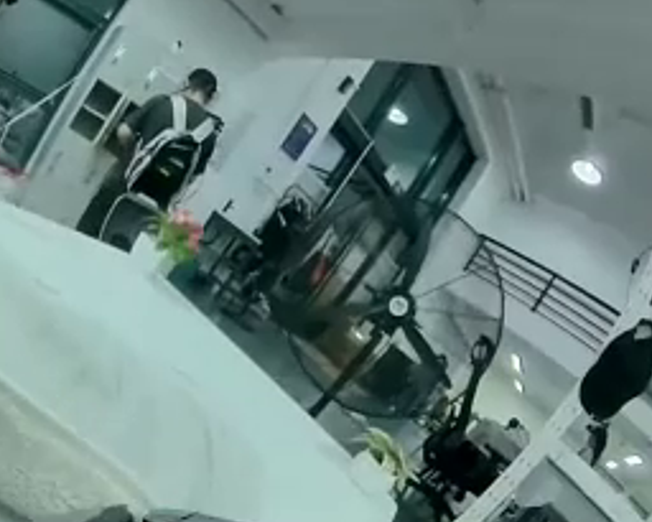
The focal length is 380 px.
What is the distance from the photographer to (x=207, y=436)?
31.0 cm

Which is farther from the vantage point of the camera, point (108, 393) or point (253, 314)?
point (253, 314)

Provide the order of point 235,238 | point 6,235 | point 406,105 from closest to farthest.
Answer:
point 6,235 → point 235,238 → point 406,105

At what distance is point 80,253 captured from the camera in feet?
1.710

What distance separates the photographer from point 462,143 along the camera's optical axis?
7.107 metres

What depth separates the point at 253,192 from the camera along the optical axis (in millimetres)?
4043

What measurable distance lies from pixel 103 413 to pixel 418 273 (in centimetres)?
135.7

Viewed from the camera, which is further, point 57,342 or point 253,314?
point 253,314

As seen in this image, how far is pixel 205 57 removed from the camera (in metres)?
3.141

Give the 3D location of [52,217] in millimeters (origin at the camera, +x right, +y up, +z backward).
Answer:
(-1921, 392, -2330)

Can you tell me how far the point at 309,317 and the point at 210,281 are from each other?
9.108 feet

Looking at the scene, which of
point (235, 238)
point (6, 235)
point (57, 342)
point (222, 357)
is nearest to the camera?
point (57, 342)

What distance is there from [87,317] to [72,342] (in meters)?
0.090

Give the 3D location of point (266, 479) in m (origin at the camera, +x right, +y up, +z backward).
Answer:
(-0.041, -0.197, -0.322)

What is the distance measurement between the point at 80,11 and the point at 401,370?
3442mm

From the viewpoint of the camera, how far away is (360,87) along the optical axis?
16.397 ft

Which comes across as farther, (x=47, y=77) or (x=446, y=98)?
(x=446, y=98)

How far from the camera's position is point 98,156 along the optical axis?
8.021 feet

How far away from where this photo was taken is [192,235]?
2.338 ft

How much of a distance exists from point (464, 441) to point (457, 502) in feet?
1.475

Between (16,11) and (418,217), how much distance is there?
3210 millimetres

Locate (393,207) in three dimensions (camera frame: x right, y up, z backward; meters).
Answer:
(0.250, 0.196, -1.545)

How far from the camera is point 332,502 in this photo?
0.387m
